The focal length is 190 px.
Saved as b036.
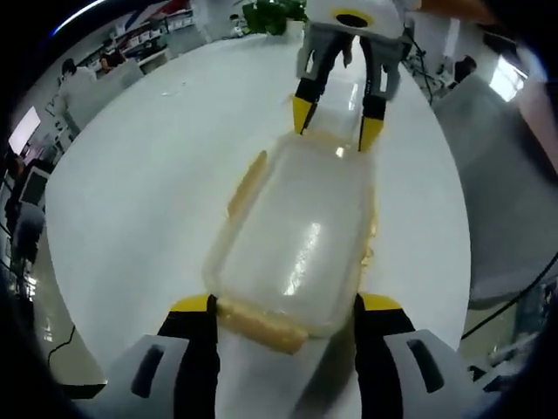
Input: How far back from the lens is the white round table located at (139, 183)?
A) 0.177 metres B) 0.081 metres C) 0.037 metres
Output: A) 0.177 metres
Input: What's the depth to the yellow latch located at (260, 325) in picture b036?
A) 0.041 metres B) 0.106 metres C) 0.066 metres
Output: B) 0.106 metres
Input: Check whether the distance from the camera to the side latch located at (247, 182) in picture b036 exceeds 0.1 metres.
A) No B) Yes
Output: B) Yes
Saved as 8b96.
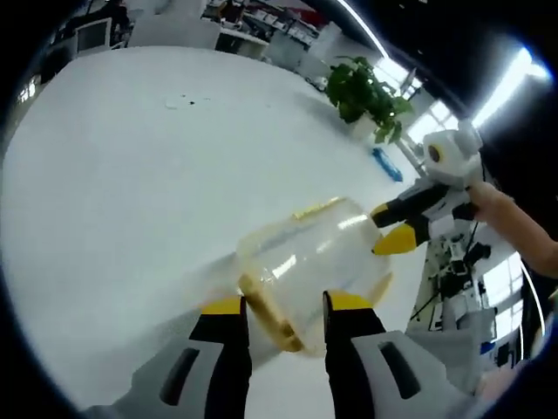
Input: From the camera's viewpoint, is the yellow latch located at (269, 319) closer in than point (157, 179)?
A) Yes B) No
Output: A) Yes
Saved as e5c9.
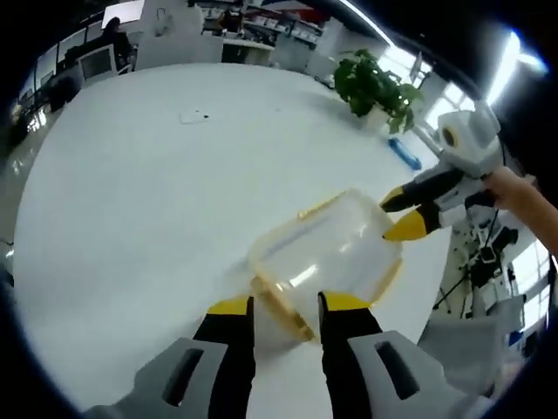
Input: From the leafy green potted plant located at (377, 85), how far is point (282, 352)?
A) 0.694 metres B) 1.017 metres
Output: A) 0.694 metres
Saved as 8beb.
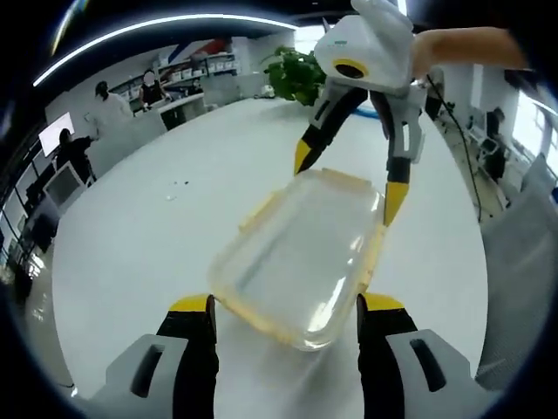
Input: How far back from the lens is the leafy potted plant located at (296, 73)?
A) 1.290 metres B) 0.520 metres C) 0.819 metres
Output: B) 0.520 metres
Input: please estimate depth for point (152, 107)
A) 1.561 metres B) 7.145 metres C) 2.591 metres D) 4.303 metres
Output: C) 2.591 metres
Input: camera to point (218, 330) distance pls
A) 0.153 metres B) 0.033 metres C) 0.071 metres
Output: A) 0.153 metres
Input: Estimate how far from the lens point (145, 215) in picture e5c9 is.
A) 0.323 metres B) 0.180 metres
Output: B) 0.180 metres
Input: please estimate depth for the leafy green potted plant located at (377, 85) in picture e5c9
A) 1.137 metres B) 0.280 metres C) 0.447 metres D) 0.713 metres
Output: C) 0.447 metres
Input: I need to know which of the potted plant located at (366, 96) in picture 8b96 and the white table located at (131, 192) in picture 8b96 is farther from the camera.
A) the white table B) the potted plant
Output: B) the potted plant
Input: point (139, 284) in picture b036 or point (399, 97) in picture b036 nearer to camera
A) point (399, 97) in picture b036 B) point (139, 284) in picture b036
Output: B) point (139, 284) in picture b036
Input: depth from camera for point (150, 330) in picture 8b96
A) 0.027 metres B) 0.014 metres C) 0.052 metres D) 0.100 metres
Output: D) 0.100 metres
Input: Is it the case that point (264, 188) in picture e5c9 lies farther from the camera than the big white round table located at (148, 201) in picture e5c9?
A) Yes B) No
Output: A) Yes
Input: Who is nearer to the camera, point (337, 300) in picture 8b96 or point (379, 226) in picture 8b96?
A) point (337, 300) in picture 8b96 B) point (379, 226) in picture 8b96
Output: A) point (337, 300) in picture 8b96
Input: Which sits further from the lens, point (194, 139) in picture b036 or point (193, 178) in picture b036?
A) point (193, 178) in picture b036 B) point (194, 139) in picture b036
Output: B) point (194, 139) in picture b036
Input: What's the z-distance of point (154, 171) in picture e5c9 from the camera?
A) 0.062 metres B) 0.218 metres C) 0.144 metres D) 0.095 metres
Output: B) 0.218 metres
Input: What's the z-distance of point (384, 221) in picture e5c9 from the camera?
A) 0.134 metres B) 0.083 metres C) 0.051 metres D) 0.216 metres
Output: D) 0.216 metres
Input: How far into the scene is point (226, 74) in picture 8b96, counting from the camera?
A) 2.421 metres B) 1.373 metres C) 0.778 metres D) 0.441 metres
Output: D) 0.441 metres
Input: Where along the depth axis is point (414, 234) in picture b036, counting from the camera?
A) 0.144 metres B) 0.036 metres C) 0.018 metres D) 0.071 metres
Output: A) 0.144 metres
